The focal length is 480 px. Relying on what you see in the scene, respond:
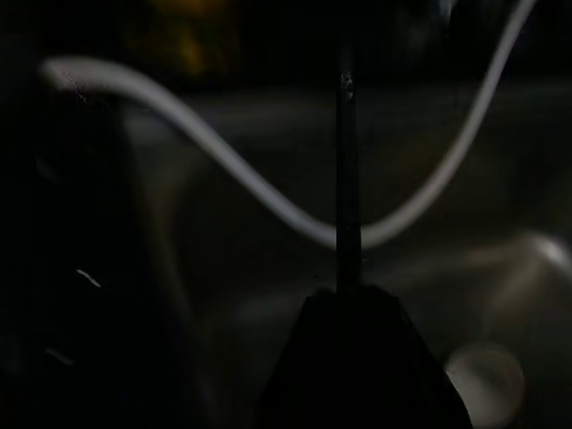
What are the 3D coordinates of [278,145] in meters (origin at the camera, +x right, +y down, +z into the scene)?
(-0.005, -0.048, 0.340)

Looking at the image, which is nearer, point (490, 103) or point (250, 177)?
point (250, 177)

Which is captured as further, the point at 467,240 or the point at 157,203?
the point at 467,240

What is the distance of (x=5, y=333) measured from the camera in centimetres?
16.9

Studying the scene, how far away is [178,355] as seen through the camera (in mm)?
184

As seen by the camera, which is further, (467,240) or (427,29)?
(467,240)

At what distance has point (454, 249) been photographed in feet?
1.718

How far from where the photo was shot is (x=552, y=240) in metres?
0.549

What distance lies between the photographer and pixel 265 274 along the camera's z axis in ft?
1.312

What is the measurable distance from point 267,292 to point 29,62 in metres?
0.252

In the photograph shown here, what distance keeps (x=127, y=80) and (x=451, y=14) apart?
0.777 ft

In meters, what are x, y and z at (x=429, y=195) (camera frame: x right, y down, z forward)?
(0.125, -0.017, 0.412)

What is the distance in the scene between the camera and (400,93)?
1.238ft

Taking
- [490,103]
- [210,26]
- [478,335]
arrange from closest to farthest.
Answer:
[210,26], [490,103], [478,335]

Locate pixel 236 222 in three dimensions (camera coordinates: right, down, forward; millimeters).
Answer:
(-35, 6, 337)

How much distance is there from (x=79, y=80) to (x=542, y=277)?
0.518 m

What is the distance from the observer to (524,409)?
0.441m

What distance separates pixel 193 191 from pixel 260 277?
129mm

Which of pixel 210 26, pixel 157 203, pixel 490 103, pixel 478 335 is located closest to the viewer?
pixel 157 203

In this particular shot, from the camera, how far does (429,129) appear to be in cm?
40.2

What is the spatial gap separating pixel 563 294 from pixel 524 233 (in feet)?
0.268

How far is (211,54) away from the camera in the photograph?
0.332m

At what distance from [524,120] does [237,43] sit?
10.47 inches
